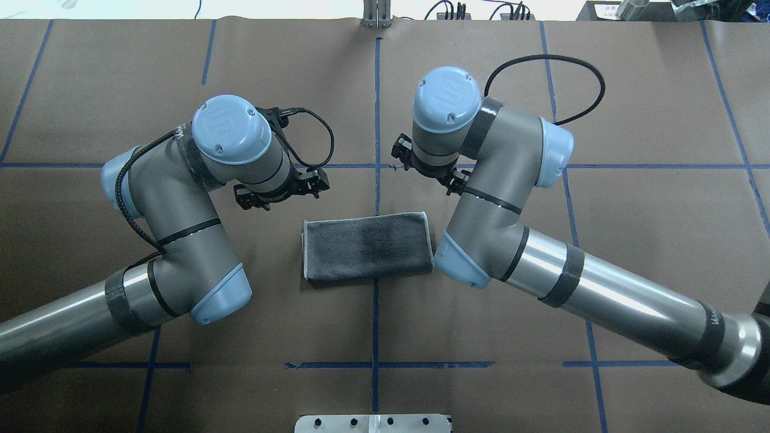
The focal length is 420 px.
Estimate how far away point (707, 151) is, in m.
0.915
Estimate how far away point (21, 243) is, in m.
0.824
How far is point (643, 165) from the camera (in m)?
0.901
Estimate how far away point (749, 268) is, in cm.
82.6
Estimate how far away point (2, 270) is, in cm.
80.5
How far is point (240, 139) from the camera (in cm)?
45.4
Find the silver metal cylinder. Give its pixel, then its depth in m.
(628, 10), 1.079 m
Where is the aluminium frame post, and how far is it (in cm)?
(376, 13), 99.0 cm
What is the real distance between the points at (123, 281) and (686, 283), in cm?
94.3
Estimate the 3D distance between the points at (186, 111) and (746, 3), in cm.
144.2
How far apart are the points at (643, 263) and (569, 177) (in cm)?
22.0
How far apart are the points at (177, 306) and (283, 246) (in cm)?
35.4
